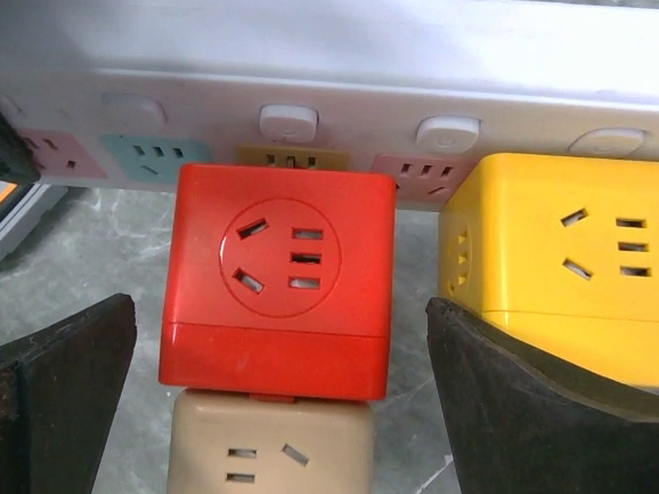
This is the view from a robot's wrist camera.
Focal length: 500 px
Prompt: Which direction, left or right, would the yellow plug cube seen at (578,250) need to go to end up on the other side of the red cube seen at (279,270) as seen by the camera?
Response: left

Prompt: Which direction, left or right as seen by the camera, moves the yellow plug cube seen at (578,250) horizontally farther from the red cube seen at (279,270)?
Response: right

